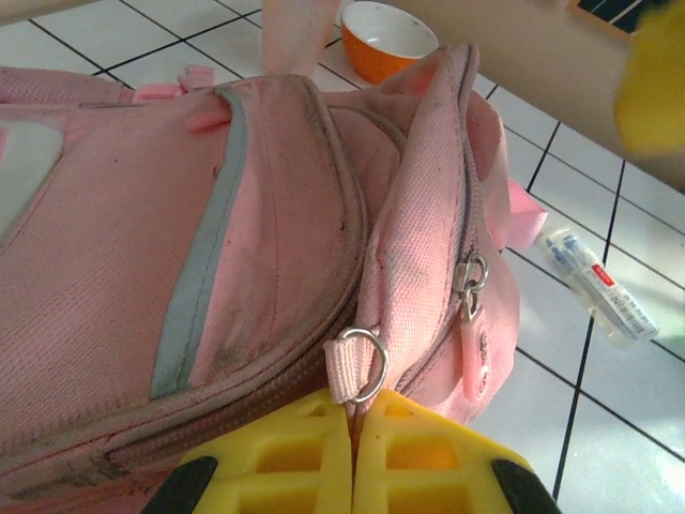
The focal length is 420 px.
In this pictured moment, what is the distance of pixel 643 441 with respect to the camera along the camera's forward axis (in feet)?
1.05

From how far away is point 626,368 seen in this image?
1.171ft

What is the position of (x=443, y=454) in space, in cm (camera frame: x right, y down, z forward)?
(1.7, 3.3, 7.1)

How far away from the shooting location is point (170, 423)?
0.10m

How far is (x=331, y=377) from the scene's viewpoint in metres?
0.08

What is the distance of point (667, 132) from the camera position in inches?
4.17

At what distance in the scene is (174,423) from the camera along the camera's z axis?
9.8 cm

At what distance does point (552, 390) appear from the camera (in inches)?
12.78

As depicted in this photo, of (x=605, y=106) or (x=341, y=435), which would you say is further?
(x=605, y=106)

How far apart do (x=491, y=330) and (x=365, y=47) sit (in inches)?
16.29

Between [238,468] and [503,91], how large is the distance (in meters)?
0.64

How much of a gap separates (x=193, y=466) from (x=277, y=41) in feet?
1.45

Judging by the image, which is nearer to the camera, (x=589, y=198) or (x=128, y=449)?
(x=128, y=449)

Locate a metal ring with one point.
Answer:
[362, 364]

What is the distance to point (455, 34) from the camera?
2.076 feet

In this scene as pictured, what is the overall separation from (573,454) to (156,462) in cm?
30.2

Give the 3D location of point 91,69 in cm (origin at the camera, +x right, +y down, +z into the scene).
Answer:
(-23.3, -17.8, 39.2)

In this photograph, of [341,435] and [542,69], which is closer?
[341,435]
